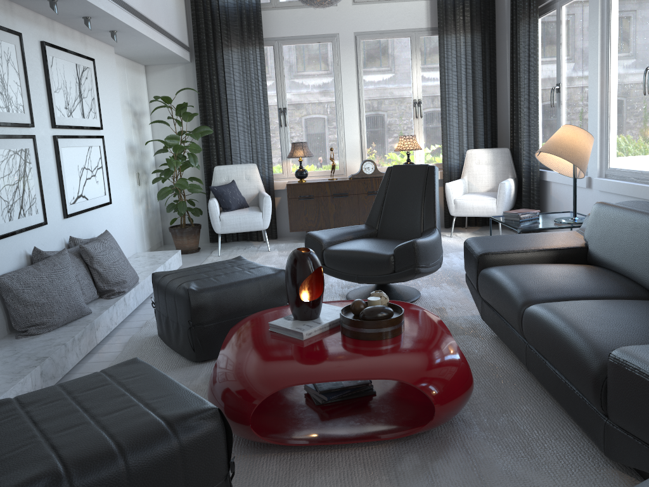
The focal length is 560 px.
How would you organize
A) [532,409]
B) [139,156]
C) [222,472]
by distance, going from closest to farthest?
[222,472], [532,409], [139,156]

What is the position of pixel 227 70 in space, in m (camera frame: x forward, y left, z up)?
(5.71, 0.99, 1.53)

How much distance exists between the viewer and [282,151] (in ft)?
19.5

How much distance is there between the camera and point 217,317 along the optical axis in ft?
8.90

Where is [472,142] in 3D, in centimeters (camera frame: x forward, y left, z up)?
(583, -154, 82)

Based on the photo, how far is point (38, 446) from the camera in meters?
1.31

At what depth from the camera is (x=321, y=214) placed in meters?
5.56

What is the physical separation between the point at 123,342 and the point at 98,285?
510 millimetres

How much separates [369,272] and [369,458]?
1550mm

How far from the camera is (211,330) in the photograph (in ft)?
8.89

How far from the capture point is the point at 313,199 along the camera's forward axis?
5.54 metres

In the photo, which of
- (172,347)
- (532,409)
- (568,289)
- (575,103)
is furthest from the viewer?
(575,103)

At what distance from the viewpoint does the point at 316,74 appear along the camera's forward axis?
587 cm

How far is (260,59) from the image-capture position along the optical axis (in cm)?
568

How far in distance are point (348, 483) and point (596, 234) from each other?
6.09ft

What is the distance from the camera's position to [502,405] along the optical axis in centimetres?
209

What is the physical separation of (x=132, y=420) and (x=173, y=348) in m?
1.52

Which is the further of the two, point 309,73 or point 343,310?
point 309,73

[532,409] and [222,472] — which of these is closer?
[222,472]

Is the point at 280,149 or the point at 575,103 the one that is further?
the point at 280,149

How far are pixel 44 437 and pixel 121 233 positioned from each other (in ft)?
11.1

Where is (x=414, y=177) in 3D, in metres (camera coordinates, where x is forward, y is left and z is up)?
(3.77, -0.60, 0.29)

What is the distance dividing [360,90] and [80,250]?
3465mm
